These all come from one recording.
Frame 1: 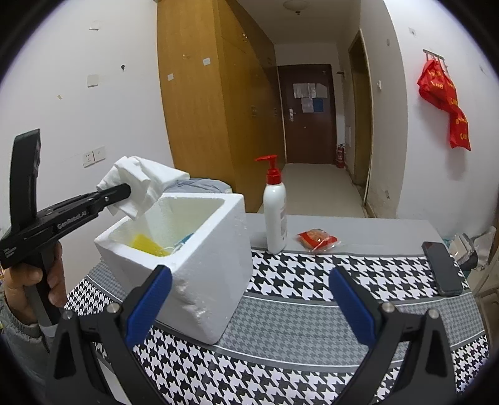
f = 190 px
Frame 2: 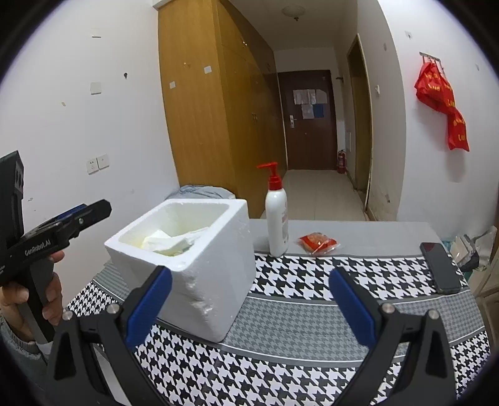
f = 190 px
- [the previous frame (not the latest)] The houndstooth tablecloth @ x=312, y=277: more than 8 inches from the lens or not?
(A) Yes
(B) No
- (A)
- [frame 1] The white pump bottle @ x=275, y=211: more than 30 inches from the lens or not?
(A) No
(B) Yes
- (A)
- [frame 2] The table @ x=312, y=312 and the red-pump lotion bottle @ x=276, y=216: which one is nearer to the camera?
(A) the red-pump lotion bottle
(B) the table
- (B)
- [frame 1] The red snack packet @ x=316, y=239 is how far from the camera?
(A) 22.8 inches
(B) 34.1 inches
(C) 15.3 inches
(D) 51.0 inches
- (C)
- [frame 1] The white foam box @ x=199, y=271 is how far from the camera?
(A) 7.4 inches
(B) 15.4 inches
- (A)
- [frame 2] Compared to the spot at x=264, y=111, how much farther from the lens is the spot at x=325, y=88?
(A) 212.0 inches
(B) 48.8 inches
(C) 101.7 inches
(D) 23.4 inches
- (D)
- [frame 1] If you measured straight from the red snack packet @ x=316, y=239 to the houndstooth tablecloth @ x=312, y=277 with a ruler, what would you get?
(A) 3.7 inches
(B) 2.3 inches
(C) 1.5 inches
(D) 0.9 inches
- (A)
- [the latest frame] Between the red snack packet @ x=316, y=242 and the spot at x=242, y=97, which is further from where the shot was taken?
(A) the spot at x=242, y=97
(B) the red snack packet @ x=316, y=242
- (A)
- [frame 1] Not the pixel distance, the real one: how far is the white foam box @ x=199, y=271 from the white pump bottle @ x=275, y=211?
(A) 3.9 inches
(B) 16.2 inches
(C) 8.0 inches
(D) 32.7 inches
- (C)
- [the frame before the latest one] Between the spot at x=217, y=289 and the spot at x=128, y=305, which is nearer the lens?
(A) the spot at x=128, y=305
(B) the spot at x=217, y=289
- (A)
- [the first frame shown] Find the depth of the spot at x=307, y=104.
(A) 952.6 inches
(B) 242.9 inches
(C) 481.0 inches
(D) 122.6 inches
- (D)
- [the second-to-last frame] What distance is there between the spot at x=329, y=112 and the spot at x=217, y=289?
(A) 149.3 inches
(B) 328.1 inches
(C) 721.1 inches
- (A)
